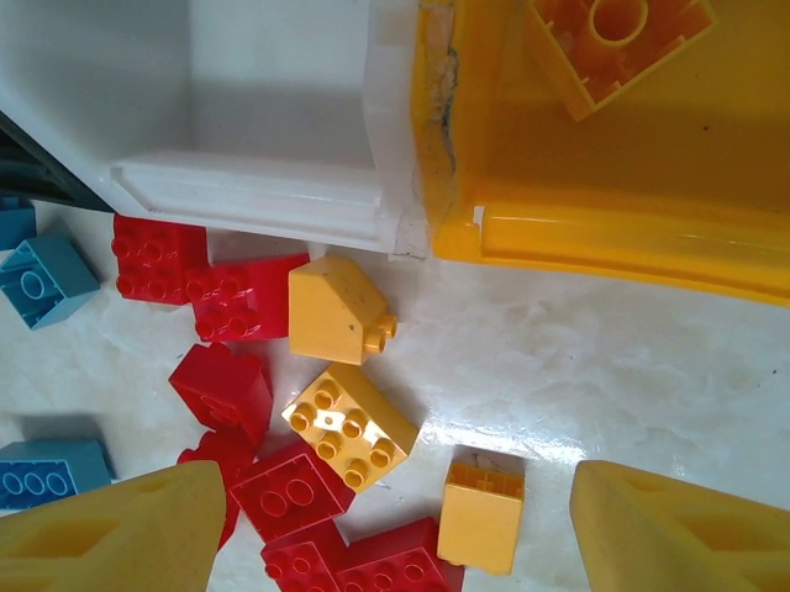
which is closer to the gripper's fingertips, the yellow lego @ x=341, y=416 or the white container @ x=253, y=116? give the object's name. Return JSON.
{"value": "yellow lego"}
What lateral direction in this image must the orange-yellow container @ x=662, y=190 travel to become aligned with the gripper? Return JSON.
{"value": "left"}
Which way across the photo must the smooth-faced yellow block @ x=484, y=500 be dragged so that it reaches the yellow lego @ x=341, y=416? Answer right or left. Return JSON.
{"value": "left"}
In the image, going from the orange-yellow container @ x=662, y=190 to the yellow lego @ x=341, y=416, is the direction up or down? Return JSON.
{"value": "down"}
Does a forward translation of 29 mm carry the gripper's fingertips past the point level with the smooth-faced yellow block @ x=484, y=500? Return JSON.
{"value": false}
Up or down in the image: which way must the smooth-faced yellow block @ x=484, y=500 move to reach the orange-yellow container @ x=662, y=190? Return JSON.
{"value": "up"}
